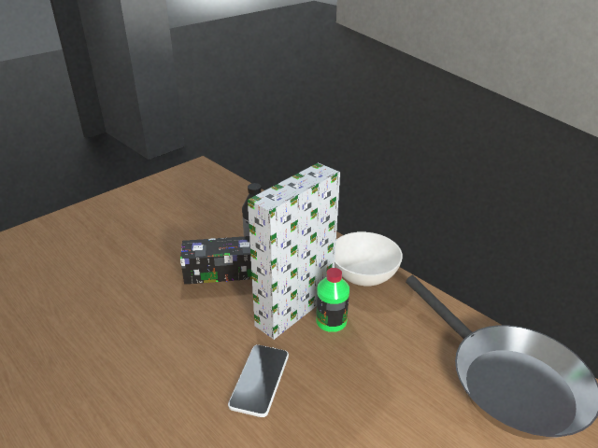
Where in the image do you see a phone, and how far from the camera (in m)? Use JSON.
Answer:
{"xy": [259, 381], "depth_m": 0.926}

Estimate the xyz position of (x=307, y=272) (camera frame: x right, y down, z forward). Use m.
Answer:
(0.018, 0.095, 1.016)

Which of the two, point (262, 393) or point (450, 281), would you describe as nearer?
point (262, 393)

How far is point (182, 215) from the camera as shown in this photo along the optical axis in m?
1.388

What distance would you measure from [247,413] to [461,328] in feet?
1.424

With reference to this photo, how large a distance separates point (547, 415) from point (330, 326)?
411mm

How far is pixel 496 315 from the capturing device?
1933mm

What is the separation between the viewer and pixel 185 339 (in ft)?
3.343

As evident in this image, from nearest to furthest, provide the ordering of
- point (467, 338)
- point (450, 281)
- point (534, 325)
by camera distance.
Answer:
point (467, 338), point (534, 325), point (450, 281)

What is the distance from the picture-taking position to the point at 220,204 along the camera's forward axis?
143.2cm

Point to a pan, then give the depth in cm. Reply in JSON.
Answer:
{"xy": [520, 377], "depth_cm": 94.4}

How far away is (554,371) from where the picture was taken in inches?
37.66

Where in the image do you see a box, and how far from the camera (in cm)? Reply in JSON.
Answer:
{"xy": [216, 259], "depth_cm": 112.6}

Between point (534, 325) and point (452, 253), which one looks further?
point (452, 253)

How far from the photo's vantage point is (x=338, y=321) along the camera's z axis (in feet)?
3.362

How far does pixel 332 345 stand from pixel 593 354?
1.248 m

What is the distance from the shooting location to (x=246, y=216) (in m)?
1.166

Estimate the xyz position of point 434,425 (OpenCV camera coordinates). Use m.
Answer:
(0.228, 0.340, 0.865)

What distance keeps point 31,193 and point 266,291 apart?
214.2 cm

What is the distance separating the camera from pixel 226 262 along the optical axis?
1134mm

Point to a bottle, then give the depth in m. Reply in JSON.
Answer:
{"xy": [333, 301], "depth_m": 0.992}
